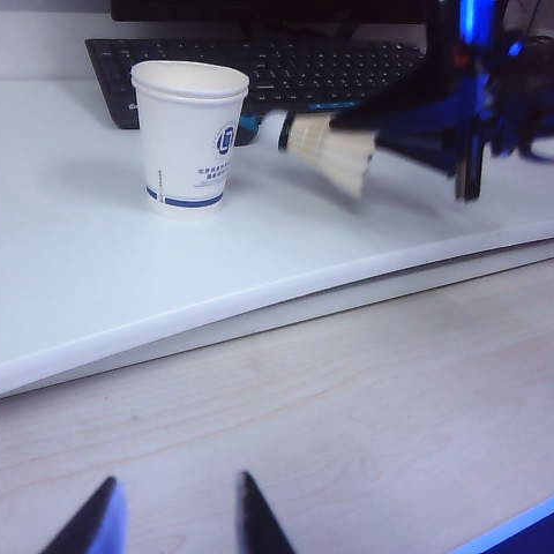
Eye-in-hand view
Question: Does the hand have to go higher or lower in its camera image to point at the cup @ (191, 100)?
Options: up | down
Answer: up

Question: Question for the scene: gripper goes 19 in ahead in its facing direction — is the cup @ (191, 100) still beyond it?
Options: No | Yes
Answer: No

